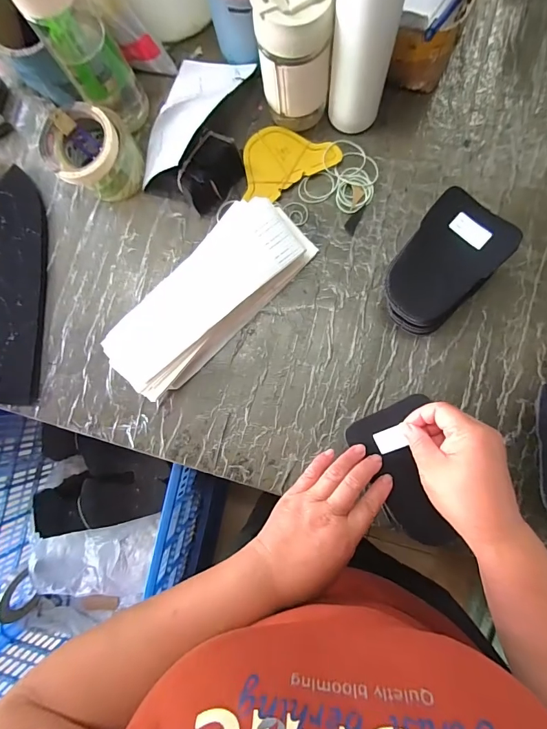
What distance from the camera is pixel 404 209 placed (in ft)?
1.607

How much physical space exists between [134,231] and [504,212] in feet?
1.590

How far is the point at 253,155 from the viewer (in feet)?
1.648

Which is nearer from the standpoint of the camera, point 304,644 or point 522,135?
point 304,644

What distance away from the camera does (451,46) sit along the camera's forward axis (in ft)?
1.428

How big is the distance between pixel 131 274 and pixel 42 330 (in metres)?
0.145

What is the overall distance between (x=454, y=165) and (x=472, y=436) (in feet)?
1.210

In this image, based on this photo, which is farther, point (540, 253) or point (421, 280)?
point (540, 253)

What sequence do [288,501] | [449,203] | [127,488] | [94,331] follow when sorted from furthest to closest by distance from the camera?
[127,488] > [94,331] > [449,203] > [288,501]

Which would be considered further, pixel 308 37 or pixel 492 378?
pixel 492 378

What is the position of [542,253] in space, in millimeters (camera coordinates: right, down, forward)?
(332, -137, 467)

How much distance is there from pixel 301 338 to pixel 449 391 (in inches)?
7.57

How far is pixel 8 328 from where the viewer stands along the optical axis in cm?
51.7

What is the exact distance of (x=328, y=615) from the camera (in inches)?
10.41

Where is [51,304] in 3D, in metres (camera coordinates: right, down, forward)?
(-0.305, -0.083, 0.522)

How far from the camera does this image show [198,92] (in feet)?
1.668

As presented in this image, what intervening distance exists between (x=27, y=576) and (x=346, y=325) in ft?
3.131

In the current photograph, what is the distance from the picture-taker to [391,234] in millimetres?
488

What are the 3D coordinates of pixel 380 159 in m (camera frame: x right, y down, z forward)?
(0.141, -0.269, 0.499)

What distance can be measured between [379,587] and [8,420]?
764mm

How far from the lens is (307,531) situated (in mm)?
340

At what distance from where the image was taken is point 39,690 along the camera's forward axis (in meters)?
0.281

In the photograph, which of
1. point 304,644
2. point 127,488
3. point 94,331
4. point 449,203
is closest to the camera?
point 304,644
